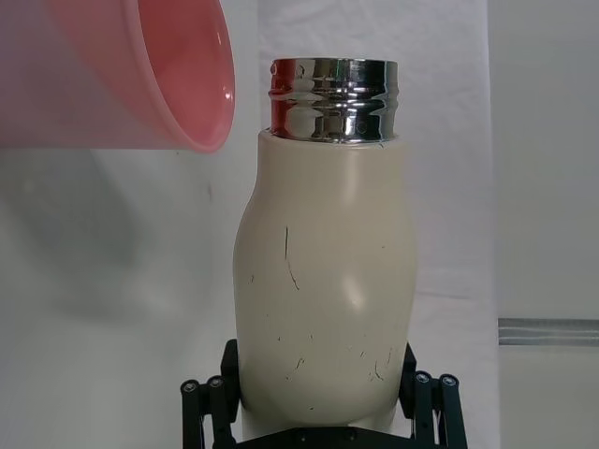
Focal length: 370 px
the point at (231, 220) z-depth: 36.8 centimeters.
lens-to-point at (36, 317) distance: 15.0 centimeters.
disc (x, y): No disc in view.
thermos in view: Yes.
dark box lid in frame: No.
